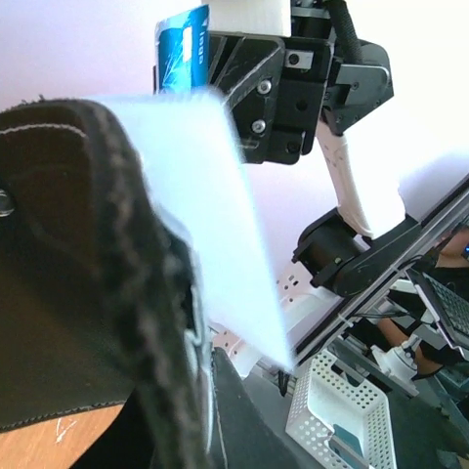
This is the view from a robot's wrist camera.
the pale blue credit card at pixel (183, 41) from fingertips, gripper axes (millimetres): left by 3, then up by 74, then forward by 82
